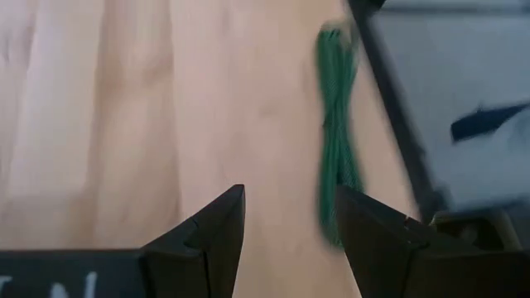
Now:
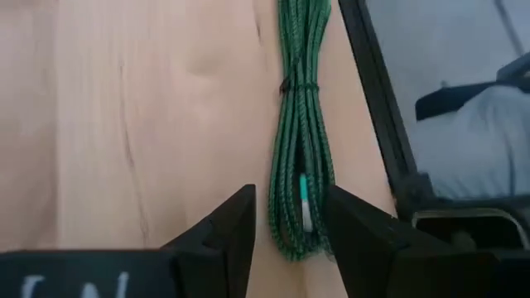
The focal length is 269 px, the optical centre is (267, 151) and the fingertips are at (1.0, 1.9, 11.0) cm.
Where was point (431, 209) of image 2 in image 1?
[447, 213]
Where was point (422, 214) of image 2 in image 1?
[440, 217]
